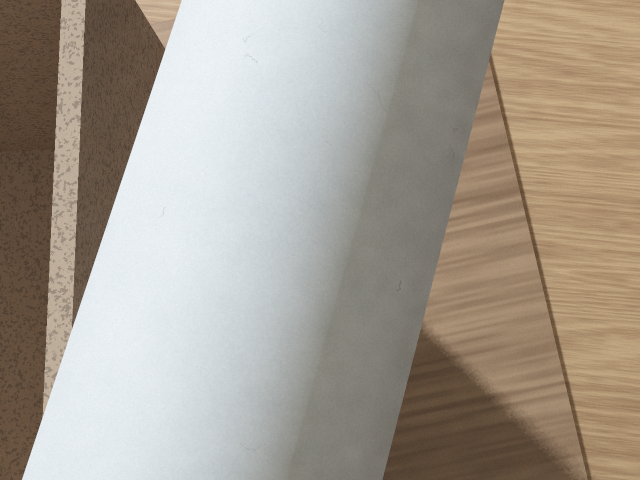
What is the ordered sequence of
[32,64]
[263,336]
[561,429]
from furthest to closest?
[561,429] > [32,64] > [263,336]

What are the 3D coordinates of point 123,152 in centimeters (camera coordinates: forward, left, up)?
(62.5, 7.2, 3.2)

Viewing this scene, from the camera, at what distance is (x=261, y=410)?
0.328m

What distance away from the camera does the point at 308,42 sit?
355 mm

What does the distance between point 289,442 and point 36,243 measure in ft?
1.580

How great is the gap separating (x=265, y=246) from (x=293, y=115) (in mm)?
29

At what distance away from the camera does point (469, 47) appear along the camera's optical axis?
1.231ft

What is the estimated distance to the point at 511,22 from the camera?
79.3cm

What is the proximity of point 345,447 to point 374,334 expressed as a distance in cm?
2.4

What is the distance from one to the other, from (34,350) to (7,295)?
30 mm

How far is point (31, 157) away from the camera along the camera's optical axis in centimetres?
80.3

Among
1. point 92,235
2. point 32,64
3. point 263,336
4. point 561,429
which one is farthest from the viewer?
point 561,429

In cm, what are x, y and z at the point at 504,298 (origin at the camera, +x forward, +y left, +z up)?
(75.8, -8.2, -2.6)

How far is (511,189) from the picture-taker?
77.0 centimetres

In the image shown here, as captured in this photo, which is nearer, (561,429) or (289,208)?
(289,208)

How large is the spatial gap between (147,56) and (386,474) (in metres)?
0.213

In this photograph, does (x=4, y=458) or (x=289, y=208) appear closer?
(x=289, y=208)

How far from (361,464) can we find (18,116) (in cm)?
45.0

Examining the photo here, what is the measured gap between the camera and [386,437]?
35.2 centimetres

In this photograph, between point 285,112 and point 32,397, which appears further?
point 32,397

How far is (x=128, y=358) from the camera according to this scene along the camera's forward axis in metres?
0.335

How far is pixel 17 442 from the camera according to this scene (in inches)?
30.24

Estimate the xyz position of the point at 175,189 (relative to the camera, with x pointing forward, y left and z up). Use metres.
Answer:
(0.349, 0.029, 0.010)
